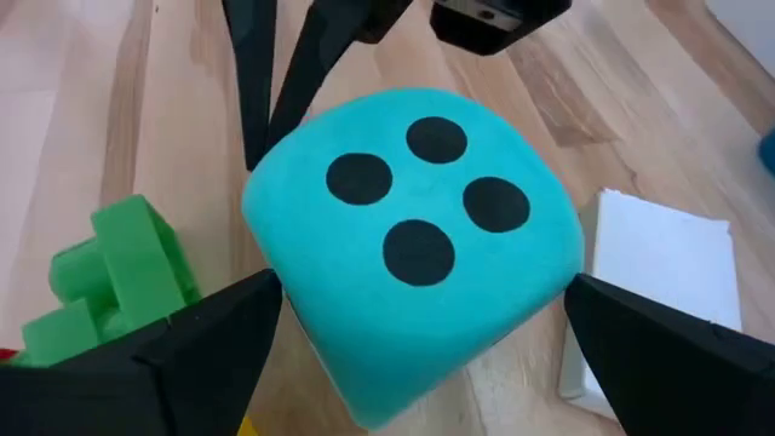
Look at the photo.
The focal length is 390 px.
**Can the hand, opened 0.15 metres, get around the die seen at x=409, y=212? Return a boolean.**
true

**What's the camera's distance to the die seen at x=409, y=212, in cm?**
9.6 centimetres

